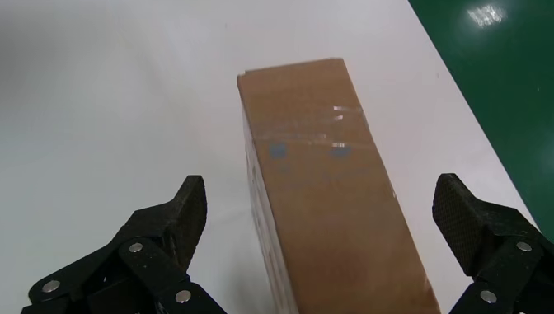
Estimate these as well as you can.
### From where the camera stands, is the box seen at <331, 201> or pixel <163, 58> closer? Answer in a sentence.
In the depth comparison of the box seen at <331, 201> and pixel <163, 58>, the closer one is the box seen at <331, 201>.

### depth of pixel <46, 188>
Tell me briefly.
Measured from the camera, pixel <46, 188> is 40.1 centimeters away.

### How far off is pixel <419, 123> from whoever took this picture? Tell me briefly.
Along the camera's viewing axis, pixel <419, 123> is 40.8 centimeters out.

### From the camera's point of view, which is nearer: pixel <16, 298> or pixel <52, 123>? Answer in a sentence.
Looking at pixel <16, 298> and pixel <52, 123>, what sits nearer the lens is pixel <16, 298>.

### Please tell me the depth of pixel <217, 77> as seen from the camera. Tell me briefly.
The camera sees pixel <217, 77> at a depth of 44.1 centimeters.

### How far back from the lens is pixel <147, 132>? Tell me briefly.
Pixel <147, 132> appears at a camera distance of 41.9 centimeters.

